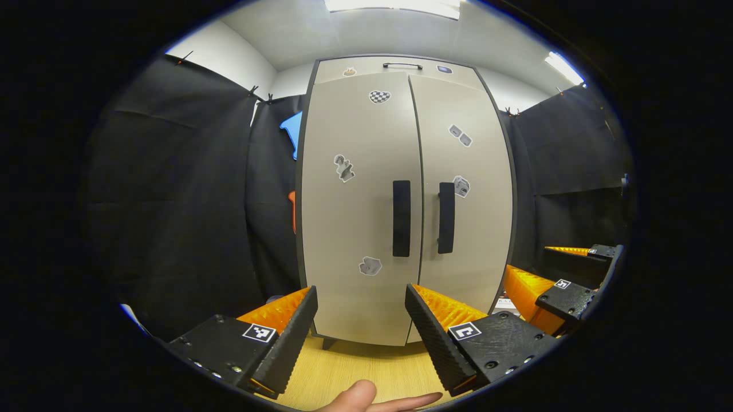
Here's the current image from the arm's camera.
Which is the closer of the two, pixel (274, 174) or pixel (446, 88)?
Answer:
Pixel (446, 88).
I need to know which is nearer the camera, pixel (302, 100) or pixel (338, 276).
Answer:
Pixel (338, 276).
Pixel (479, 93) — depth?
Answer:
12.1 in.
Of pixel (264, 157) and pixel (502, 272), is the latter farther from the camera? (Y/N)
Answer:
N.
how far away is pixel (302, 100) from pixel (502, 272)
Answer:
49.3 in.
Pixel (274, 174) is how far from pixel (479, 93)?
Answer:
36.1 in.
